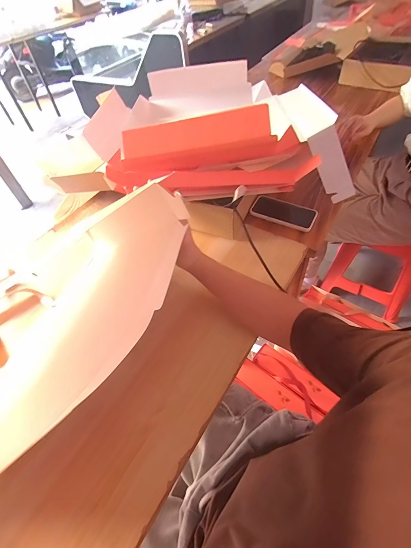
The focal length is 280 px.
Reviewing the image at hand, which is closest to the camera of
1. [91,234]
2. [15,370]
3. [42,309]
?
[15,370]

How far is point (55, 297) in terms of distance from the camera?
61.1 cm

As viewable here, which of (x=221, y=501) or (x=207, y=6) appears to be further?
(x=207, y=6)

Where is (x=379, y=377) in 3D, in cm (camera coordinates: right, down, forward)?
(18.2, 10.9, 29.9)

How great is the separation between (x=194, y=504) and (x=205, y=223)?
53.7cm

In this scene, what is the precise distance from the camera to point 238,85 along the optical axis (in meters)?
0.840

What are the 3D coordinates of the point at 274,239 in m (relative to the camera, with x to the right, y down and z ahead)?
(0.163, -0.081, 0.669)

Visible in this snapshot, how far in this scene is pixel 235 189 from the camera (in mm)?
620

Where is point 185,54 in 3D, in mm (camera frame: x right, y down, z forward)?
(-104, -1165, 1514)

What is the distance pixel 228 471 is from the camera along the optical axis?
497 mm

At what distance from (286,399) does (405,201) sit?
0.714 meters

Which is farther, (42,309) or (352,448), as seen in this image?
(42,309)

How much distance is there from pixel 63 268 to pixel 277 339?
0.484 m

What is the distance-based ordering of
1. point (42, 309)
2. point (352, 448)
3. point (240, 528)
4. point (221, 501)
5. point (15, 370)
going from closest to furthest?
point (352, 448), point (240, 528), point (221, 501), point (15, 370), point (42, 309)

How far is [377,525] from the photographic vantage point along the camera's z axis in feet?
0.685

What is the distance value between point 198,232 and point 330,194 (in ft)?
1.040

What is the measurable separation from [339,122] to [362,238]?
39.8cm

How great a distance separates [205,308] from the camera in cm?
53.5

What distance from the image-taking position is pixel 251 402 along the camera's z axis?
0.624m

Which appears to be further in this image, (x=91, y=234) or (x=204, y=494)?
(x=91, y=234)

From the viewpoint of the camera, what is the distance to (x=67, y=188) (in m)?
0.758

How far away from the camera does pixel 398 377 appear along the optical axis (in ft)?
0.906

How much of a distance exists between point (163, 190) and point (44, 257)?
0.392 m
